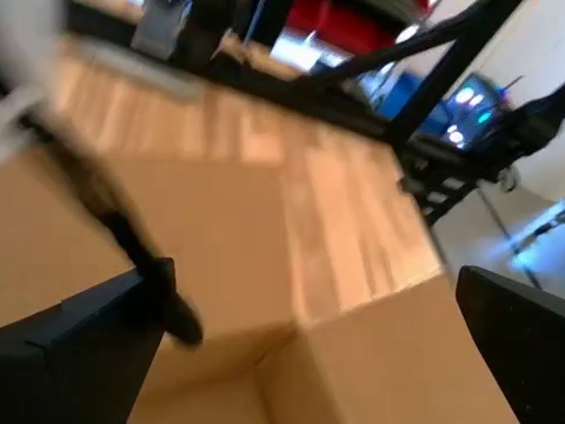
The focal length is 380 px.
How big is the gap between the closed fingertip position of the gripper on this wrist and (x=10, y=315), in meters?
0.140

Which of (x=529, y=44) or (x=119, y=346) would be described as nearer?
(x=119, y=346)

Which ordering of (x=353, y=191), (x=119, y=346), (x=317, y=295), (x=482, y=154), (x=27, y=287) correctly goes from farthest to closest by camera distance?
1. (x=482, y=154)
2. (x=353, y=191)
3. (x=317, y=295)
4. (x=27, y=287)
5. (x=119, y=346)

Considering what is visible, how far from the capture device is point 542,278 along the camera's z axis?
7.366ft

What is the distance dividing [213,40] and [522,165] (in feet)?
10.257

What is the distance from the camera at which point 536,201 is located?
3.011 metres

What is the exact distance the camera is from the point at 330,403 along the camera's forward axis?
228mm

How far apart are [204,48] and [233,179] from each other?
0.350 m

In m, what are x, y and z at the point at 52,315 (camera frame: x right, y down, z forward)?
(-0.043, 0.019, 0.071)

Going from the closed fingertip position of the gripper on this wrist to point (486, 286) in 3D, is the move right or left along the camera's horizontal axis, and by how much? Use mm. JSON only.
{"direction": "right", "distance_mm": 40}

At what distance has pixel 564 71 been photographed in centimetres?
255.7

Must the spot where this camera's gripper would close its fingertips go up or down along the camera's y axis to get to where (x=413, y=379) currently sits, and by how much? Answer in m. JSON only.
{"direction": "down", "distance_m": 0.078}

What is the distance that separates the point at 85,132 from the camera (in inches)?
15.25

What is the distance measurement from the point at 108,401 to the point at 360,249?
411mm

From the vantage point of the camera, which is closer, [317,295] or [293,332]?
[293,332]

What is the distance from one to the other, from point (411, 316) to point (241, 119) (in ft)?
1.225

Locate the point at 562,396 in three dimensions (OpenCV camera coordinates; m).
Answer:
(0.053, 0.035, 0.072)

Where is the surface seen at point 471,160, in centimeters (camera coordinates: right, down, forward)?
(37.3, -10.1, 75.1)

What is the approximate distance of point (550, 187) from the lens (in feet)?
9.799

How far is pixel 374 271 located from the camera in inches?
17.77

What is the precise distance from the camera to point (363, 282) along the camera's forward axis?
1.412ft

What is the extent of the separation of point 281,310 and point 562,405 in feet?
0.577

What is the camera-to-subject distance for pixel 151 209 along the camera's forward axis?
20.6 cm

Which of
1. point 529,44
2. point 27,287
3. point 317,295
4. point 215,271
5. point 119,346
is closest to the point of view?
point 119,346

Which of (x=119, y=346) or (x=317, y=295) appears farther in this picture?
(x=317, y=295)

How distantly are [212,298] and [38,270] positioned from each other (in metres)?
0.086

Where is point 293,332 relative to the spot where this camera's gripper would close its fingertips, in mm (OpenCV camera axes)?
(-2, 59, 140)
